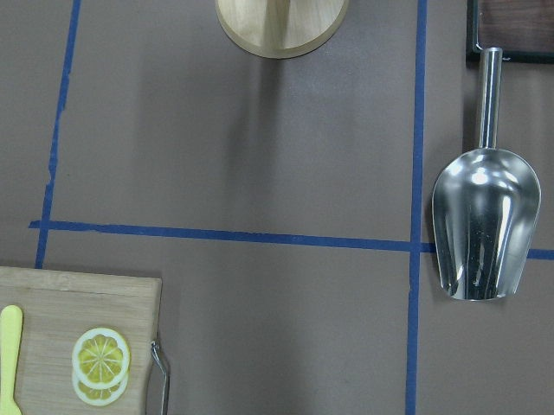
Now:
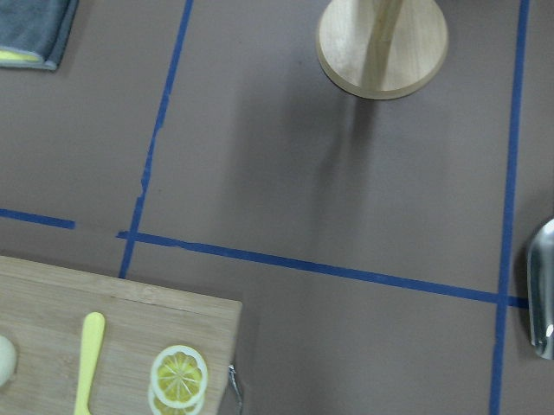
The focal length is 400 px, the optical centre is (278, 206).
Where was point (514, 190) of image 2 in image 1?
[422, 138]
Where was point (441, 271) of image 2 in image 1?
[355, 225]
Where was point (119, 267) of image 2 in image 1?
[34, 258]
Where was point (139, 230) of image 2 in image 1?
[51, 218]
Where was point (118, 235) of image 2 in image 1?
[30, 225]
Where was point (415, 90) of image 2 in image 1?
[318, 45]
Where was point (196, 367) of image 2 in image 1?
[117, 347]
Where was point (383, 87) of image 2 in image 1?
[286, 45]
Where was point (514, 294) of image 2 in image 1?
[426, 240]
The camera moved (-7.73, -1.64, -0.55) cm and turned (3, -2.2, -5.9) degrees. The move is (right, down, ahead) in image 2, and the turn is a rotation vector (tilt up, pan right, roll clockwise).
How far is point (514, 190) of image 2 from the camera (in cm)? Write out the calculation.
Match in image 1: (422, 138)
Lens distortion: small
With the camera's turn undone = (422, 138) rotated by (-3, 2.2, 5.9) degrees = (444, 175)
Disparity in x = 444 − 514 = -70 px
Pixels from centre = 444 − 278 = 166 px
Depth = (focal length × move right − pixels from centre × move ahead) / disparity = (400 × (-7.73) − 166 × (-0.55)) / (-70) = (-3092 − (-91.3)) / (-70) = -3000.7 / (-70) = 42.9 cm
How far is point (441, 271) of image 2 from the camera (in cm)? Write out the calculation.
Match in image 1: (355, 225)
Lens distortion: small
With the camera's turn undone = (355, 225) rotated by (-3, 2.2, 5.9) degrees = (368, 255)
Disparity in x = 368 − 441 = -73 px
Pixels from centre = 368 − 278 = 90 px
Depth = (focal length × move right − pixels from centre × move ahead) / disparity = (400 × (-7.73) − 90 × (-0.55)) / (-73) = (-3092 − (-49.5)) / (-73) = -3042.5 / (-73) = 41.7 cm
